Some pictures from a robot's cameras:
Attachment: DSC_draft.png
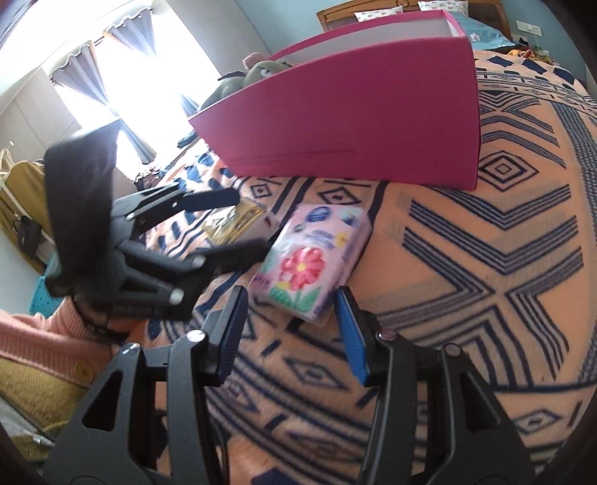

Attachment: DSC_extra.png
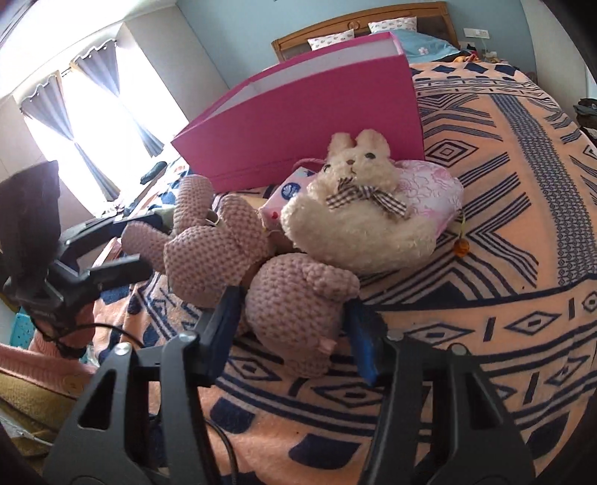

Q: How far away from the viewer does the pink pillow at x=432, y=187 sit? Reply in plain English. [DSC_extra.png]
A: It's about 11.8 cm away.
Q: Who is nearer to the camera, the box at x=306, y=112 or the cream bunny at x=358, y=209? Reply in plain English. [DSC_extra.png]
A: The cream bunny is closer.
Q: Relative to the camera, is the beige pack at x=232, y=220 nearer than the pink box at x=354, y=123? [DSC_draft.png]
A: No
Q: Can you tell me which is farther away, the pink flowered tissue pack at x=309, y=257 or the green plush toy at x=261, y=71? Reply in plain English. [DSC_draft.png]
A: The green plush toy is deeper.
